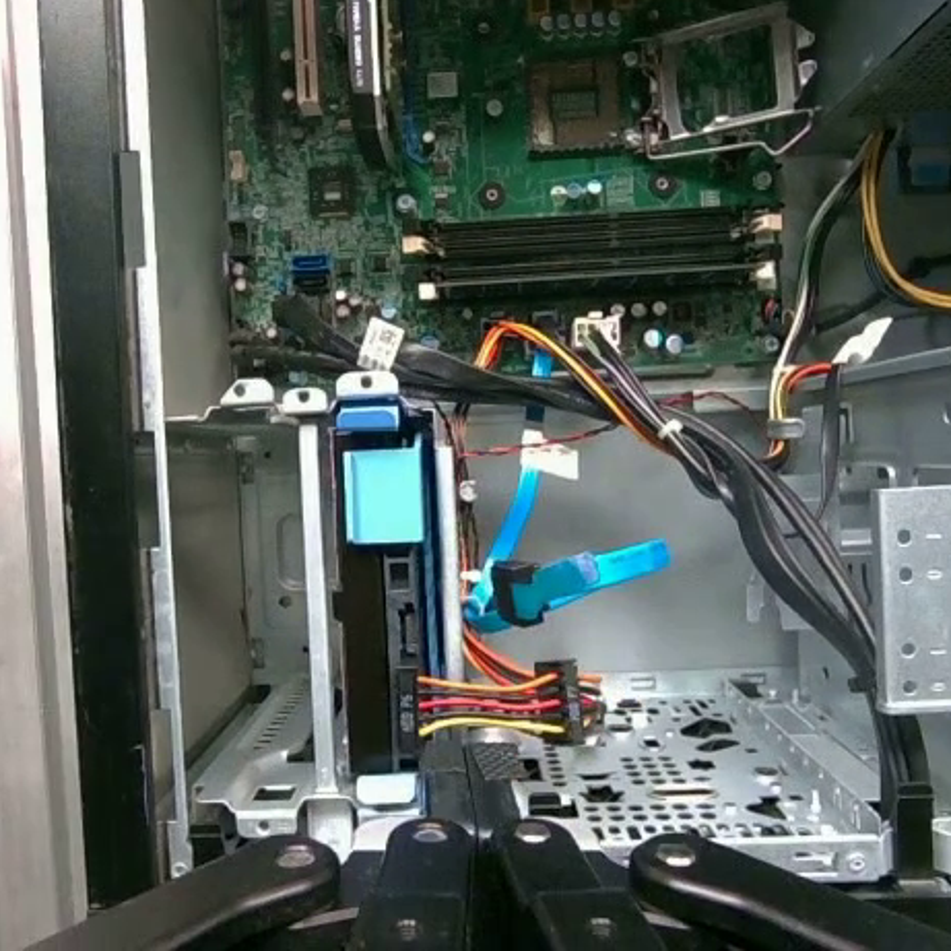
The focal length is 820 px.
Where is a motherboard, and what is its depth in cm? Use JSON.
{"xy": [471, 145], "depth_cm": 36.4}
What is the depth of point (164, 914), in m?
0.10
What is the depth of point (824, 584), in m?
0.27
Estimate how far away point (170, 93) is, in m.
0.30
